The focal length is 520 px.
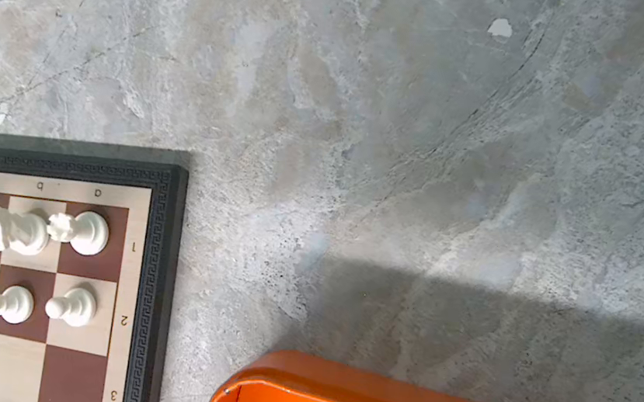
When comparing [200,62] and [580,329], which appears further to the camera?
[200,62]

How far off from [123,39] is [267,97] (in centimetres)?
7.9

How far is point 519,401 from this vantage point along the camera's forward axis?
21.4cm

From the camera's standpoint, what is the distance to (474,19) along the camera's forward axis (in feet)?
0.777

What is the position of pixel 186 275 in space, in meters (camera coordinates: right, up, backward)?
(-0.062, -0.032, -0.231)

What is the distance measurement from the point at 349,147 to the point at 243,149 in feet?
0.151

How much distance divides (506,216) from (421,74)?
64 mm

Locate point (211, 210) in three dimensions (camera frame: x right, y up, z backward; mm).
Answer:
(-51, -4, -234)

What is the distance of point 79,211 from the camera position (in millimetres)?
225

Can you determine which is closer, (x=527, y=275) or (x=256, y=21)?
(x=527, y=275)

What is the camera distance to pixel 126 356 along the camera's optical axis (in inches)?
8.37

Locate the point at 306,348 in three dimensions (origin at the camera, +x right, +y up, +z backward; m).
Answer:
(-0.008, -0.059, -0.222)

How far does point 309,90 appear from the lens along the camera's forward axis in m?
0.238

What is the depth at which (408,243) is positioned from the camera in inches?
8.90

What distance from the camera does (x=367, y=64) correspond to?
238 mm

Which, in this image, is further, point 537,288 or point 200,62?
point 200,62

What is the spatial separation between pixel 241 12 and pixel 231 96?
3.7cm

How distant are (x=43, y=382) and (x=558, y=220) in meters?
0.223

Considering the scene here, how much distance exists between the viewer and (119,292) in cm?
21.7

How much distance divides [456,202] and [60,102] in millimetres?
190

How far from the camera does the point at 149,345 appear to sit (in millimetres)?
214
